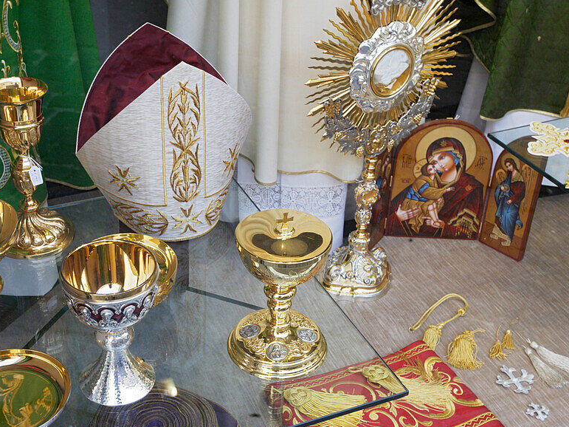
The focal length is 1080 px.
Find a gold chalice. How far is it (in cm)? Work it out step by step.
Pixel: (23, 140)
Edge pixels: (12, 77), (42, 255)
Span in the image = √((42 − 12)² + (255 − 77)²) = 181 px
Physical span ≈ 22.5 cm
Distance from the camera = focal length × physical span / span in the image = 1080 × 22.5 / 181 = 134.3 cm
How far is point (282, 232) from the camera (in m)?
1.248
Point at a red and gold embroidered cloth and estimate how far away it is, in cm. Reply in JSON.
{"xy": [393, 426], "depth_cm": 143.6}
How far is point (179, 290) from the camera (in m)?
1.336
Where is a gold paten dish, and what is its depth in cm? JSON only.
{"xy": [6, 394], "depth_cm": 118.5}
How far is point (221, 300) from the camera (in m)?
1.329
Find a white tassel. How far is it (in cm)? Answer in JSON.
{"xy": [558, 359], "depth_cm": 155.3}
